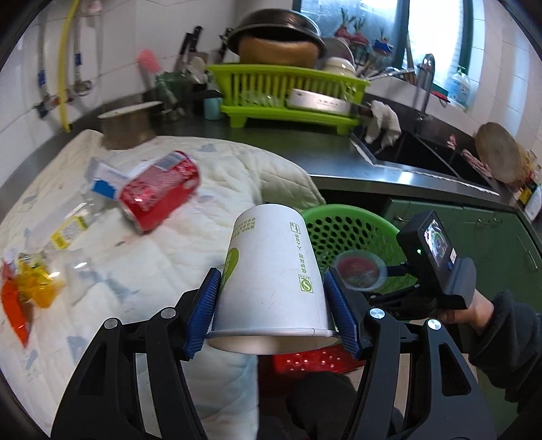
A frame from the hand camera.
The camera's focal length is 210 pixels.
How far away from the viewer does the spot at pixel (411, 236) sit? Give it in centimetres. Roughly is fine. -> 18 cm
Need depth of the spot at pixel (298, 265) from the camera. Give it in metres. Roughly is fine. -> 0.10 m
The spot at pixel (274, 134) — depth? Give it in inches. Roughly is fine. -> 20 in
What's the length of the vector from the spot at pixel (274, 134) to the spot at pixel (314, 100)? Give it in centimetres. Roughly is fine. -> 13 cm
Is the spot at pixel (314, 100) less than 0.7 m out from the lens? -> yes
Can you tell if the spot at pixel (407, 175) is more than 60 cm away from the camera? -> no
